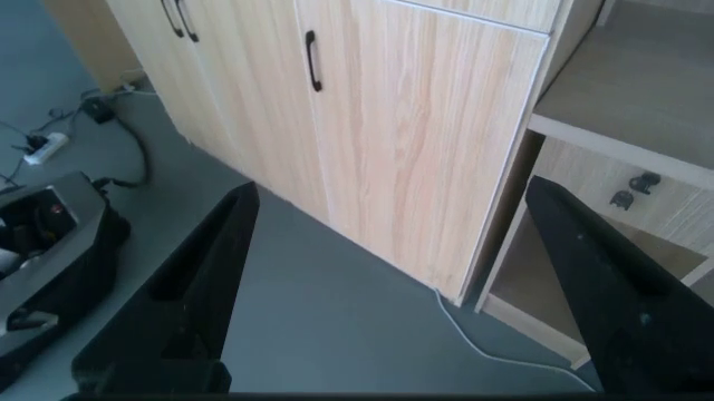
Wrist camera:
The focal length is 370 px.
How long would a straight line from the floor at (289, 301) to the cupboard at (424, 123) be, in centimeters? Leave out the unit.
65.9
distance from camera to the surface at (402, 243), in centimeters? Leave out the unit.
92.1
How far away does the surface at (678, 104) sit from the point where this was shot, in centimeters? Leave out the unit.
51.7
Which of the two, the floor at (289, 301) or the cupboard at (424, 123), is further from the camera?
floor
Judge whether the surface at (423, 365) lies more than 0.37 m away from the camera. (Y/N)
Y.
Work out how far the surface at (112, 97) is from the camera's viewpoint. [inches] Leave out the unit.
61.0
